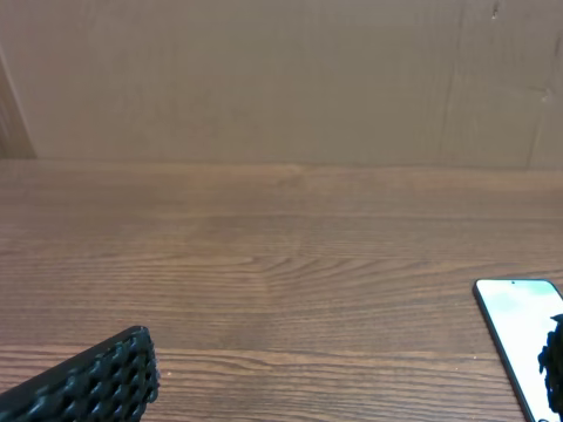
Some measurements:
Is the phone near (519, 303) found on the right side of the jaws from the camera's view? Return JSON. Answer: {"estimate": true}
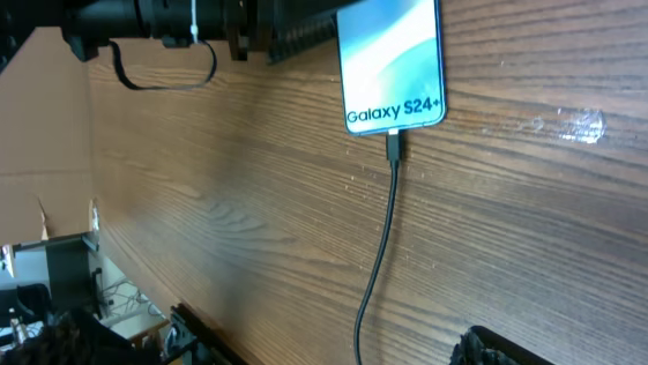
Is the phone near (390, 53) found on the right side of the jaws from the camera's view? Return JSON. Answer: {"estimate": true}
